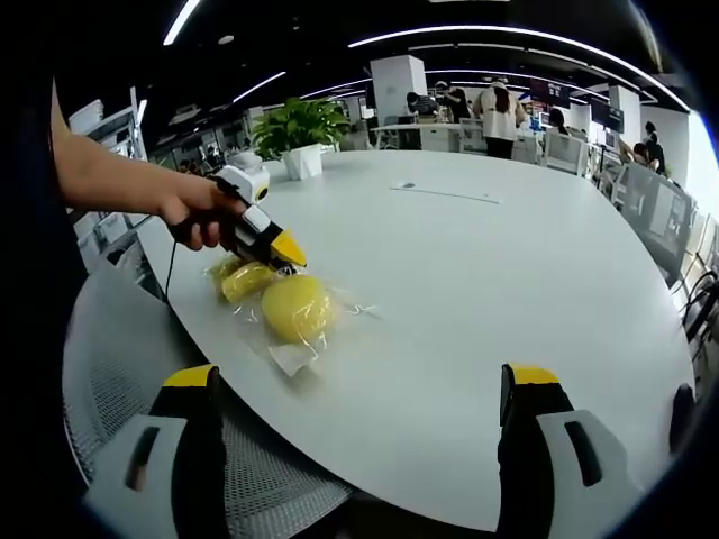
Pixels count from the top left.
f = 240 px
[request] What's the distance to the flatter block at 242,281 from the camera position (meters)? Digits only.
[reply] 0.317
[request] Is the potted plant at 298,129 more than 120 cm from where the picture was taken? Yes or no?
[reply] no
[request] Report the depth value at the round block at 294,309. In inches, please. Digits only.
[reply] 9.1
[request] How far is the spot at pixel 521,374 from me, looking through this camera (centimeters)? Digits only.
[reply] 7.9
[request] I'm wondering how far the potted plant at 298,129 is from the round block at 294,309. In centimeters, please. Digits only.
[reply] 71.1
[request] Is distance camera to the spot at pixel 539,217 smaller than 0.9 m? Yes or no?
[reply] yes
